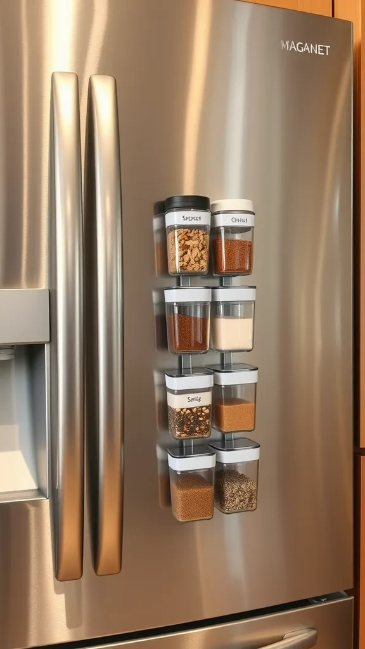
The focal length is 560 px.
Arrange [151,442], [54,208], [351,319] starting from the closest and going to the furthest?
1. [54,208]
2. [151,442]
3. [351,319]

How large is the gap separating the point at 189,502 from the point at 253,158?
19.9 inches

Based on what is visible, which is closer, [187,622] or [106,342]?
[106,342]

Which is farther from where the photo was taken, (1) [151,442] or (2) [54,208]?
(1) [151,442]

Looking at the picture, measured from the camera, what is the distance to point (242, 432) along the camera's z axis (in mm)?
840

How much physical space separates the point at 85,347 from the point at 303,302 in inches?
14.2

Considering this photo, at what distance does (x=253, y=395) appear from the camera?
0.81 m

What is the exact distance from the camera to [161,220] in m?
0.78

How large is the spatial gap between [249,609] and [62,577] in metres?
0.33

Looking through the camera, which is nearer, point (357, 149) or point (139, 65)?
point (139, 65)

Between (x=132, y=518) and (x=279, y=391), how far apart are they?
29 centimetres

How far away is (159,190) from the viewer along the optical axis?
2.55 feet

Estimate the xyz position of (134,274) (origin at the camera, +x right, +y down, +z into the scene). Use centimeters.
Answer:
(-7, -7, 77)

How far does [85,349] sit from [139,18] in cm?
45

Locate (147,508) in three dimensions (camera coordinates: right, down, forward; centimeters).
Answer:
(-5, 26, 79)

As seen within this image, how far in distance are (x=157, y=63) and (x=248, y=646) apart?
2.84 feet

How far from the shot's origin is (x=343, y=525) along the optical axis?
0.93 m

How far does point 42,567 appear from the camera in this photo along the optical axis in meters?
0.74

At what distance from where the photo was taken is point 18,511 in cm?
73

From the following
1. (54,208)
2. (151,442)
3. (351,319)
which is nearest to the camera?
(54,208)

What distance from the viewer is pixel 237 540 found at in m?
0.85

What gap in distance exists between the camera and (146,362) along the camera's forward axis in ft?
2.55

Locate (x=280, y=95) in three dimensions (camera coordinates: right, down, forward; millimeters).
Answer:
(149, -348, 849)
